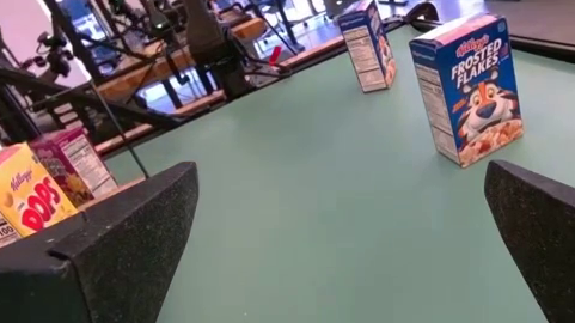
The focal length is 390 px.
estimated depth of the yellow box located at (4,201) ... 286 mm.
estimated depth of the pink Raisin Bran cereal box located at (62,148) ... 562 mm.
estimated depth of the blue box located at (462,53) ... 328 mm.
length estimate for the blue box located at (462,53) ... 129 mm.
